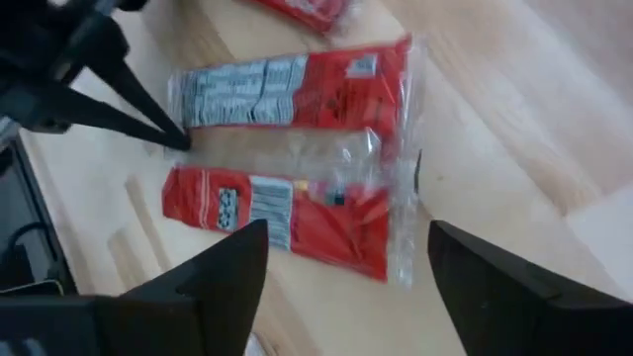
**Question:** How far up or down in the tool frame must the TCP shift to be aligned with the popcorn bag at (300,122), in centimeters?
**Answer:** The up/down move of the end effector in its own frame that lines it up with the popcorn bag at (300,122) is 2.4 centimeters up.

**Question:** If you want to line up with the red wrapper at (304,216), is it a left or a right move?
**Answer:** The red wrapper at (304,216) lies to the gripper's left.

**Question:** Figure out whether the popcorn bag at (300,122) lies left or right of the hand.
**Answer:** The popcorn bag at (300,122) is positioned to the gripper's left.

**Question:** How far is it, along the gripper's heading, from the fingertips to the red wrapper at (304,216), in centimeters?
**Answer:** Projected onto the approach axis, the distance from the fingertips to the red wrapper at (304,216) comes to 5.0 centimeters.

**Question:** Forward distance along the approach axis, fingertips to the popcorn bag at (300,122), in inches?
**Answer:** Moving straight along its axis, the tool tip reaches the level of the popcorn bag at (300,122) after 3.0 inches.

